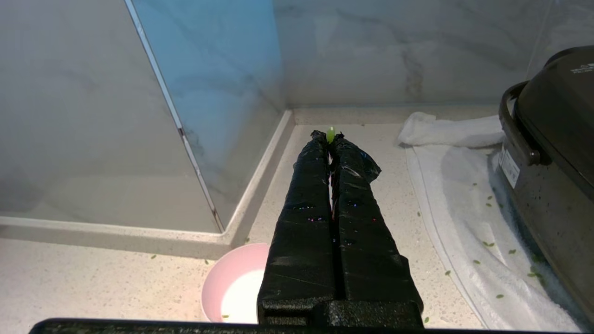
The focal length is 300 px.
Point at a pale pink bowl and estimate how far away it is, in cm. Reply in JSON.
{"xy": [244, 260], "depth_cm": 40.6}
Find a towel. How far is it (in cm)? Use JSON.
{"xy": [506, 281], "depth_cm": 35.2}
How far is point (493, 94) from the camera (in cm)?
61.2
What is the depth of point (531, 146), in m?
0.330
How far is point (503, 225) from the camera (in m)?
0.420
